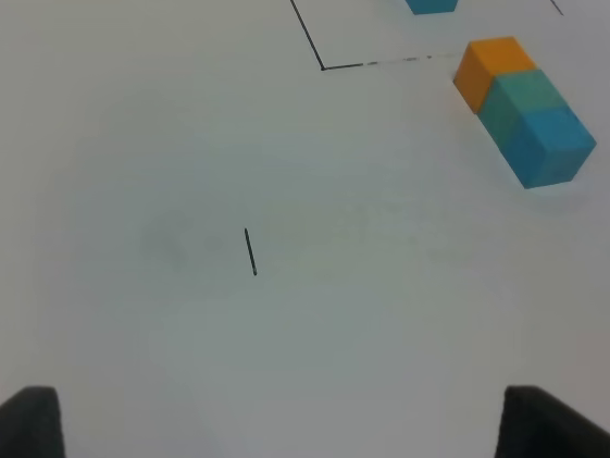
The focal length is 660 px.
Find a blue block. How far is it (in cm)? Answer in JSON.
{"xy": [551, 145], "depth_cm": 45.6}
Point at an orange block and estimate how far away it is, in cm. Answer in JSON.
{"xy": [492, 58], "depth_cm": 50.9}
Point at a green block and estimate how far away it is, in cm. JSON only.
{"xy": [520, 94], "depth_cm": 48.4}
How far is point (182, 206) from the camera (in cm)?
45.3
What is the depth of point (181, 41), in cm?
55.3
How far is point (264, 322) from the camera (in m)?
0.405
